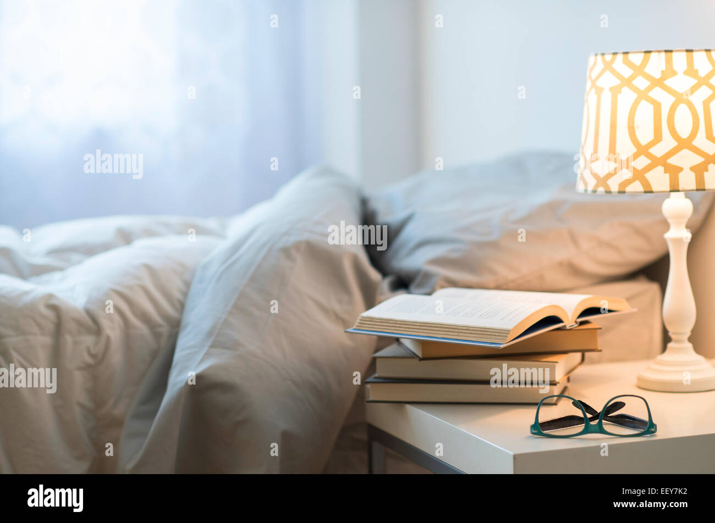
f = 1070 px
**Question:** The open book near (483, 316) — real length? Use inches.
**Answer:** 13

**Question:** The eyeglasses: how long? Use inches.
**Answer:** 5

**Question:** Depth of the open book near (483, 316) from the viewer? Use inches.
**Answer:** 47

